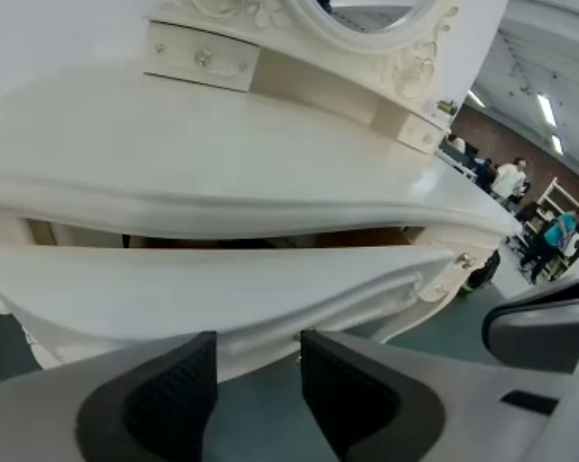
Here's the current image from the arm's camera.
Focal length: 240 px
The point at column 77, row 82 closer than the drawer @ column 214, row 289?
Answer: no
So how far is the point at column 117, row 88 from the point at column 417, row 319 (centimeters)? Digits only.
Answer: 87.3
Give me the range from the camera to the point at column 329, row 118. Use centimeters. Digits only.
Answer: 41.9
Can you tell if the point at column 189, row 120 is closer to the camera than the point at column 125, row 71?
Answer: yes
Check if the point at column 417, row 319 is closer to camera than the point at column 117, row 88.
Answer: no
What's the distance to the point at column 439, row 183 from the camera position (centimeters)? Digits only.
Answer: 36.5
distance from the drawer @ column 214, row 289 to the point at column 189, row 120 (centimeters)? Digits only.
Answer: 15.3
